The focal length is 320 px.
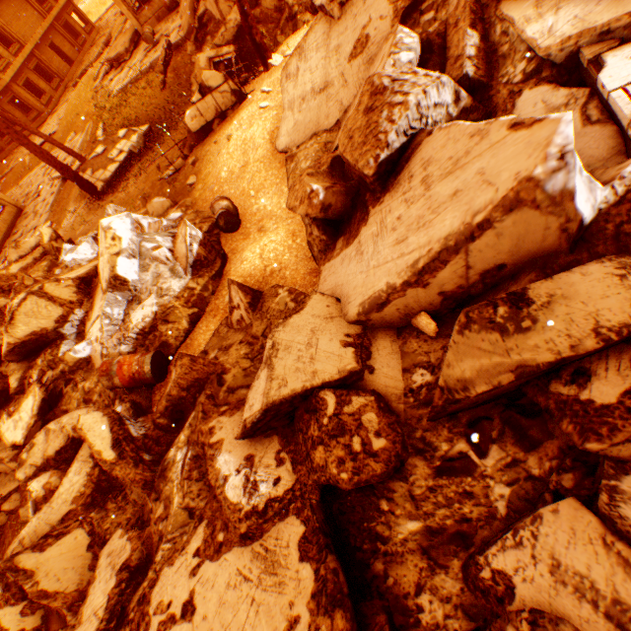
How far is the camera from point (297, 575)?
7.68 feet

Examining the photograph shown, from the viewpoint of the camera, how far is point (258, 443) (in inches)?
135

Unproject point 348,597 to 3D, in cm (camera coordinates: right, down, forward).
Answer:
(23, 200, 223)

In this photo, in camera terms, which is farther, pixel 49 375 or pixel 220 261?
pixel 49 375

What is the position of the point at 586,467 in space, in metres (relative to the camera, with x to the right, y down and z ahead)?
(1.97, 1.11, 2.29)

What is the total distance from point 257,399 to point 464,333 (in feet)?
7.16

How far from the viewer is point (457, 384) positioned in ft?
7.24

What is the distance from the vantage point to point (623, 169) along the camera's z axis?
238cm

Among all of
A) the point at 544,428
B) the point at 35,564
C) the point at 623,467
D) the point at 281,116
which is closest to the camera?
the point at 623,467

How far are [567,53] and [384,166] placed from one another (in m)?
2.24

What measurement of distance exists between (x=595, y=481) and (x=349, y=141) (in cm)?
419

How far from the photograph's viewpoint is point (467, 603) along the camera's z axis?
2.30 m

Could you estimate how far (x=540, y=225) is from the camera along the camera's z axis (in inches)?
90.3

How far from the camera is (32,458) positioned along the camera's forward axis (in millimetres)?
5078

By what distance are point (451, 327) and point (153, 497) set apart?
4.10m

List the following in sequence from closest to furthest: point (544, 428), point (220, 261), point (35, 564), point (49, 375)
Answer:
point (544, 428) → point (35, 564) → point (220, 261) → point (49, 375)

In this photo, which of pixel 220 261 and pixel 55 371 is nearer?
pixel 220 261

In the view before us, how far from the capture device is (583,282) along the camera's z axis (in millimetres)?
2113

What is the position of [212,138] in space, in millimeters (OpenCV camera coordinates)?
(-3064, -5263, 9383)

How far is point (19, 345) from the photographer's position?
263 inches

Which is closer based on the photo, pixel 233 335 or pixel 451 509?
pixel 451 509

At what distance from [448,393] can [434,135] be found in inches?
106

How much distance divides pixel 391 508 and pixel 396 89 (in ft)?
14.4
